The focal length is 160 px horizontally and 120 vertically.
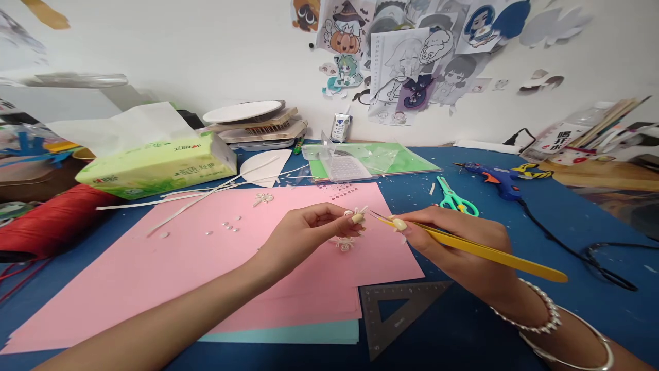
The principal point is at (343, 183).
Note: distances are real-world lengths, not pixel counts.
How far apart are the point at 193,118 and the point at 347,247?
64.4cm

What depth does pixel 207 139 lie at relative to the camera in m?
0.286

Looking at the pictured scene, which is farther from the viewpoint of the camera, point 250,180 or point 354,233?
point 250,180

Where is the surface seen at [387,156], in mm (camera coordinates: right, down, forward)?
(103, -85, 384)

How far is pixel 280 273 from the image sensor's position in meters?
0.133

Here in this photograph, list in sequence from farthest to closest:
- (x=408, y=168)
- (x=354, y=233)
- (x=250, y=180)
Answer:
1. (x=408, y=168)
2. (x=250, y=180)
3. (x=354, y=233)

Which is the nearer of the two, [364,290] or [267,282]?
[267,282]

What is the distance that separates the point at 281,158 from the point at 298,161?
0.042 meters

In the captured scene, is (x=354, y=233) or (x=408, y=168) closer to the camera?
(x=354, y=233)

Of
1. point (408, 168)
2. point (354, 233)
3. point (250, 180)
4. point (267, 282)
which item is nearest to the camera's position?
point (267, 282)

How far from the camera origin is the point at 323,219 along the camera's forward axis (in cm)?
19.0

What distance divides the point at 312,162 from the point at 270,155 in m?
0.116

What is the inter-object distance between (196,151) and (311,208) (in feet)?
0.794

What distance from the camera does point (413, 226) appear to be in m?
0.132

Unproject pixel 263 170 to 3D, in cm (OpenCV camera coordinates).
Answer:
(-17.3, -3.6, 34.9)

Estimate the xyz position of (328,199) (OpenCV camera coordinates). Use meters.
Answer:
(-0.028, 0.040, 0.294)

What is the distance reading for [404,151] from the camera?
45.8 centimetres

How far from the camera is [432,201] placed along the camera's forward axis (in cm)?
30.8

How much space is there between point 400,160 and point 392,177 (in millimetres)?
80

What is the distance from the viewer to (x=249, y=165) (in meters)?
0.356

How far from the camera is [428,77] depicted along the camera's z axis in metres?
0.415

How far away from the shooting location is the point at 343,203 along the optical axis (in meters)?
0.286

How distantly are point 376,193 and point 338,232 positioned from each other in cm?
17.4
